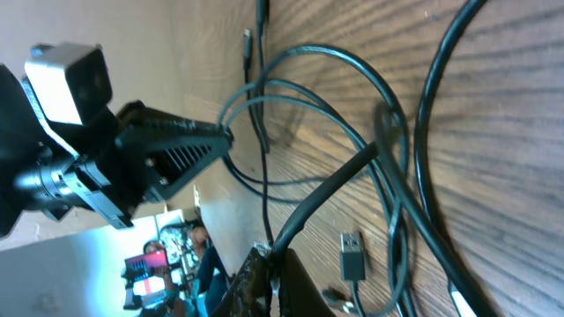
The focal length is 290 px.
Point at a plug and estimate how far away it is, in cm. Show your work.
Pixel: (353, 273)
Edge pixels: (350, 233), (353, 281)
Span in pixels = sqrt((353 - 350)^2 + (281 - 233)^2) = 48 px
Actual span ≈ 3.0 cm
Distance = focal length * actual span / span in pixels = 290 * 3.0 / 48 = 18.1 cm
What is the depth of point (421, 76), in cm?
12.8
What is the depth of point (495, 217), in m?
0.110
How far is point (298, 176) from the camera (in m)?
0.255
